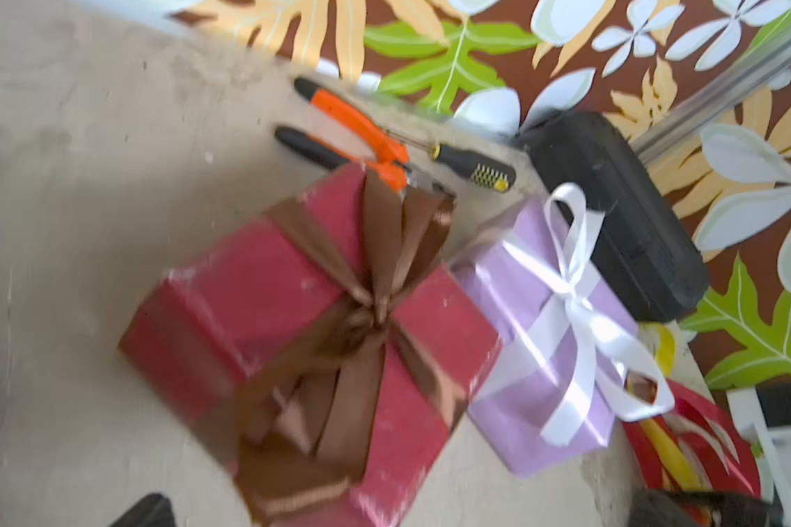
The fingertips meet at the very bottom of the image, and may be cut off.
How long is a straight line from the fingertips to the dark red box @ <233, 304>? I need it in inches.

4.5

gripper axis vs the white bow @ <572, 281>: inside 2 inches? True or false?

false

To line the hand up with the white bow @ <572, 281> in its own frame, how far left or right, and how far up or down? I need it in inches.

right: 4.5 and down: 2.9

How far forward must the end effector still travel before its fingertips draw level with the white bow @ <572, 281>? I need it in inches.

8.7

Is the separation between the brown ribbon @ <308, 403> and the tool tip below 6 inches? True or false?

true

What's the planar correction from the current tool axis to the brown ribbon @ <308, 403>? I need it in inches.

left: 1.5 and down: 1.6

